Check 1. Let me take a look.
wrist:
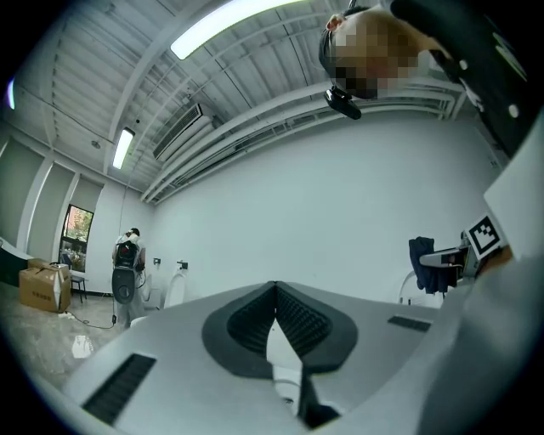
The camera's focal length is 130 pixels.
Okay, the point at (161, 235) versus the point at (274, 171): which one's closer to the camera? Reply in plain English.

Looks like the point at (274, 171).

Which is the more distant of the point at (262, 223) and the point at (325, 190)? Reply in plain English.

The point at (262, 223) lies farther out.

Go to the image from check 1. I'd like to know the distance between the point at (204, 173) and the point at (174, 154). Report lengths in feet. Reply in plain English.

Around 1.8 feet, point to point.

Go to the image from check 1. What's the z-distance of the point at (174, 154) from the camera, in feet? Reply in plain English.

5.0 feet from the camera.

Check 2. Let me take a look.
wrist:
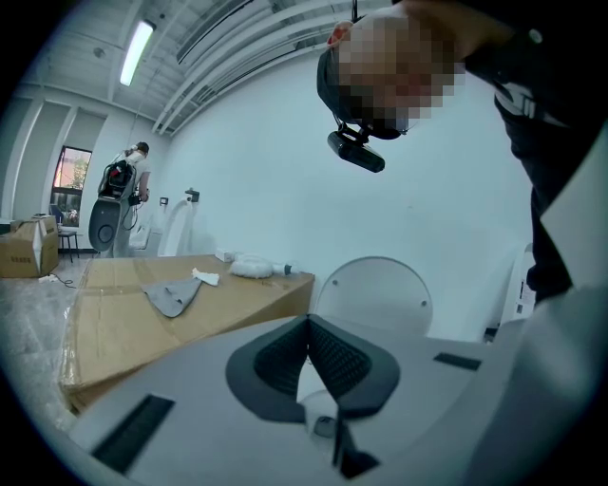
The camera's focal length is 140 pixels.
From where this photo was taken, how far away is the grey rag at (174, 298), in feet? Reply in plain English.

It's about 0.9 feet away.

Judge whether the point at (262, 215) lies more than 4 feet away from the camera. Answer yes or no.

No

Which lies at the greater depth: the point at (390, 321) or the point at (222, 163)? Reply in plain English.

Farther: the point at (222, 163)

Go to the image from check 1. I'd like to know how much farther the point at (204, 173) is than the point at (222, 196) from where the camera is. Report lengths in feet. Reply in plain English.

0.8 feet, approximately.

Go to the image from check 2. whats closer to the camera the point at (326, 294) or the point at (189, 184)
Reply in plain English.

It looks like the point at (326, 294) is nearer.

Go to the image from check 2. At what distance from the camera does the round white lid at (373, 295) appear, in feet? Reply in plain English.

I'd say 1.2 feet.

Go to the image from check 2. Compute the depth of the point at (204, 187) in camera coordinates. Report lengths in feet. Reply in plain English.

It's roughly 3.8 feet from the lens.

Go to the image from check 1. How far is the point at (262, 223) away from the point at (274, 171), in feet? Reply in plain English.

It's about 2.0 feet.

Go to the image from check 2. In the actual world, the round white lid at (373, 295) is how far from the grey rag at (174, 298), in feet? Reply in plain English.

Approximately 1.8 feet.

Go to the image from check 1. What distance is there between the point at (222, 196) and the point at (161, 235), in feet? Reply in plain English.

Close to 6.2 feet.

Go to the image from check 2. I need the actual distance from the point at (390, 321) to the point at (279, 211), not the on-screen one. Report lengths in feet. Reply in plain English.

roughly 2.4 feet

